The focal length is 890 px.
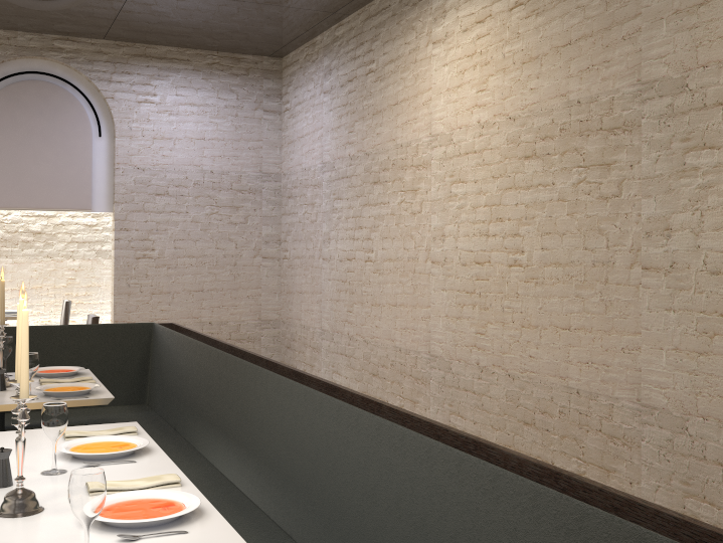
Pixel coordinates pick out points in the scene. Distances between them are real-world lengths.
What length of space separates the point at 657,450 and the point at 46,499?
10.7 feet

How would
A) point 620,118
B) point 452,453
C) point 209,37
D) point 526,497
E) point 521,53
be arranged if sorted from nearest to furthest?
point 526,497 < point 452,453 < point 620,118 < point 521,53 < point 209,37

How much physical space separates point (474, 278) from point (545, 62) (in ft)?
5.56

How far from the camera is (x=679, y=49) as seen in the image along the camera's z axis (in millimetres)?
4575

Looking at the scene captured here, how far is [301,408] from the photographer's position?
11.1 ft

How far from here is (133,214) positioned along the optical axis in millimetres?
10213

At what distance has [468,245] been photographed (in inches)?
262

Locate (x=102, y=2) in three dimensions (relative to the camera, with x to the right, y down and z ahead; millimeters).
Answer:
(-2465, -2561, 8498)

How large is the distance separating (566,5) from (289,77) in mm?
5586

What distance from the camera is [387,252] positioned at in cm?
800

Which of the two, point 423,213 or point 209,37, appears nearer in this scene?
point 423,213

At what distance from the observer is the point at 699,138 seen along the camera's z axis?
4.45m

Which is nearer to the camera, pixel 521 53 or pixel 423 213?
pixel 521 53

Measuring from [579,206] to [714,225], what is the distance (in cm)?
111

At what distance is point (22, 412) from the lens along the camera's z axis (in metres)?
2.44

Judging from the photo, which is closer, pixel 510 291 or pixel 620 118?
pixel 620 118

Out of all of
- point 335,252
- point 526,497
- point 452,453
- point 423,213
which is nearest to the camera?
point 526,497

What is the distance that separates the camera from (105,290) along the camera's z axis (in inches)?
455

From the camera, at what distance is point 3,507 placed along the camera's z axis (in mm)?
2561

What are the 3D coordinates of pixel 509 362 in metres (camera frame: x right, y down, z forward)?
(1.02, 0.63, 6.14)

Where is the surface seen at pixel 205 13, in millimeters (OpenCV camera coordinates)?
(-1547, -2564, 8834)

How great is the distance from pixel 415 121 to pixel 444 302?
1590mm

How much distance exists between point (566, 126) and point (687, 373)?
1.76 m
